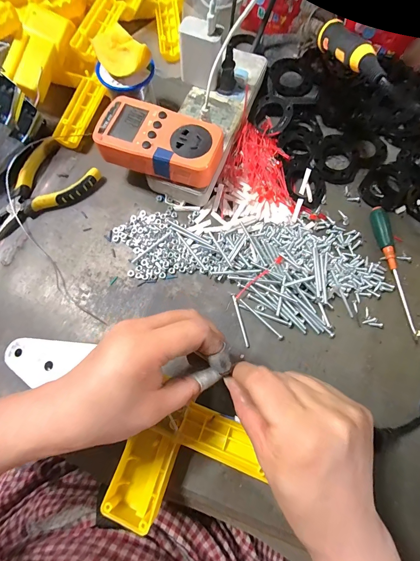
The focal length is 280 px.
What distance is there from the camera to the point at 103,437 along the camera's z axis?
0.168 meters

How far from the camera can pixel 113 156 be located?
29.9cm

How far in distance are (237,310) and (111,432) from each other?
167 mm

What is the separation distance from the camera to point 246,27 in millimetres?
424

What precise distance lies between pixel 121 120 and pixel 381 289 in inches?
13.08

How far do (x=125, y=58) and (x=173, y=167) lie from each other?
0.442 ft

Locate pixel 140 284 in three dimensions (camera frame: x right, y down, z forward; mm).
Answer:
(-76, 5, 308)

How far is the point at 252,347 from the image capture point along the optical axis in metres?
0.287

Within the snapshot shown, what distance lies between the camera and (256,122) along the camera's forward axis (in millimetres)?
376

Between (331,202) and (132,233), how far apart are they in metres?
0.240

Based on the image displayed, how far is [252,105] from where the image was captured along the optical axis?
1.223ft

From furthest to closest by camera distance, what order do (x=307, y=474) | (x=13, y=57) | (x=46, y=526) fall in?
1. (x=13, y=57)
2. (x=46, y=526)
3. (x=307, y=474)

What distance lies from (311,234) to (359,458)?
0.740 feet

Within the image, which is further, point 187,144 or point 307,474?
point 187,144

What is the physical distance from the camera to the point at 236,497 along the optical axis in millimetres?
252

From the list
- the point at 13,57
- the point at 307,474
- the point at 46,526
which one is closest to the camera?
the point at 307,474

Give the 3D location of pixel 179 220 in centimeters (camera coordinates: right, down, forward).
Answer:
(-3.5, -7.0, 33.0)

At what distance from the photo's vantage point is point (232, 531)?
32.6 cm

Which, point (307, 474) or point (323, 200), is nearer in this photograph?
point (307, 474)

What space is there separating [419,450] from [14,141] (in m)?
0.538

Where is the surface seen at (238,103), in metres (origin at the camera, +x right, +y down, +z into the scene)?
(0.034, -0.217, 0.346)

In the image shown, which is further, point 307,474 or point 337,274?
point 337,274

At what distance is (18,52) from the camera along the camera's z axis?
1.117 feet
